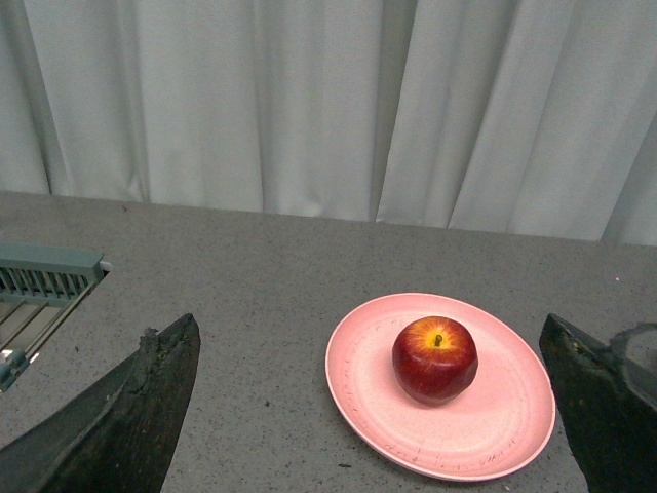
Checking the apple against the grey-green slatted rack, the one with less depth is the apple.
The width of the apple is 78 mm.
Measured in 3D, the distance from the grey-green slatted rack seen at (46, 282) to the plate seen at (493, 412) is 632 mm.
